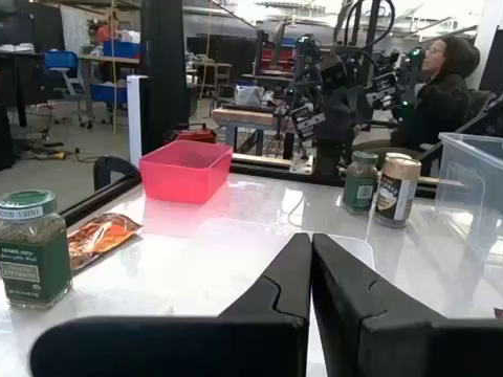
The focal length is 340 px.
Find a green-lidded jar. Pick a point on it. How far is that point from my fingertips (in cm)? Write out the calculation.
Where the fingertips would meet: pixel (313, 250), depth ≈ 11.0 cm
Green-lidded jar: pixel (29, 235), depth ≈ 29.7 cm
Forward = object depth - fingertip depth = 29.7 - 11.0 = 18.7 cm
Right of the fingertips ≈ -23.3 cm
Down from the fingertips ≈ 2.0 cm
Distance = sqrt(forward^2 + right^2 + down^2) = sqrt(18.7^2 + (-23.3)^2 + 2.0^2) = 29.9 cm
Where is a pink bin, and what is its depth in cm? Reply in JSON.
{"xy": [167, 172], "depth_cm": 57.6}
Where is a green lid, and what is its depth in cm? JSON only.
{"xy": [26, 204], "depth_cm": 29.1}
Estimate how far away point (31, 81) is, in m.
3.743
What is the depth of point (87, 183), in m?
2.931
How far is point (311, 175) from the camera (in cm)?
76.2
